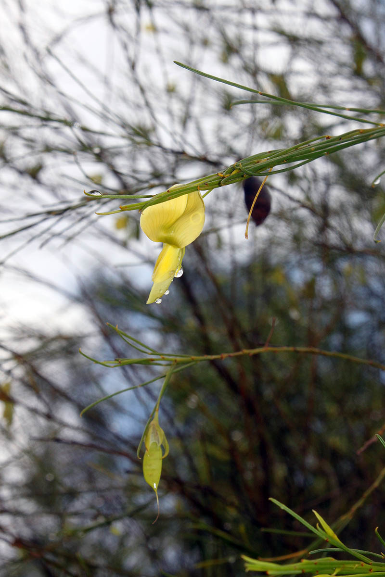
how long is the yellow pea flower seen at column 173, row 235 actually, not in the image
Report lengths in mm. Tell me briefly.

close to 24 mm

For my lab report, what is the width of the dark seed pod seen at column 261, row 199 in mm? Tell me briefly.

7 mm or so.

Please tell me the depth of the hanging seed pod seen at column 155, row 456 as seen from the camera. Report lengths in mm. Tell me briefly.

Close to 127 mm.

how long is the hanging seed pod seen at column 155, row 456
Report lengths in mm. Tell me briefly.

24 mm.

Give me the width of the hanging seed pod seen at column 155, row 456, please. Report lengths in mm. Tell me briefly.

Probably around 5 mm.

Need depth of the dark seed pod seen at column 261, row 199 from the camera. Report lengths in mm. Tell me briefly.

Its depth is about 148 mm.

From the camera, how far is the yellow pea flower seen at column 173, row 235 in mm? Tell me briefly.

About 119 mm.

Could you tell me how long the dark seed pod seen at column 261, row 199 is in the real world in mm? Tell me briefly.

Around 12 mm long.

